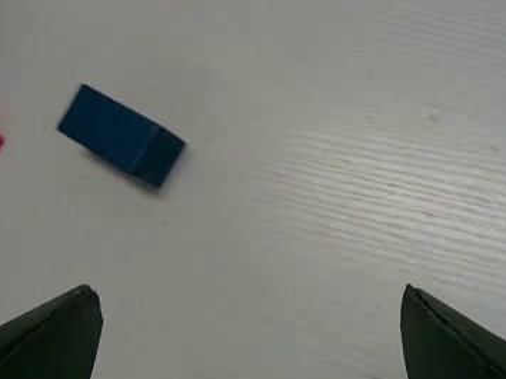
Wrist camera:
Question: Measure longest side of the blue block.
1. 1.3 inches
2. 0.3 inches
3. 2.5 inches
4. 0.6 inches
Answer: 3

Question: I need the width of the blue block.
1. 1.1 inches
2. 0.3 inches
3. 0.1 inches
4. 0.5 inches
Answer: 1

Question: Give me the depth of the blue block.
1. 11.6 inches
2. 3.2 inches
3. 1.7 inches
4. 6.1 inches
Answer: 1

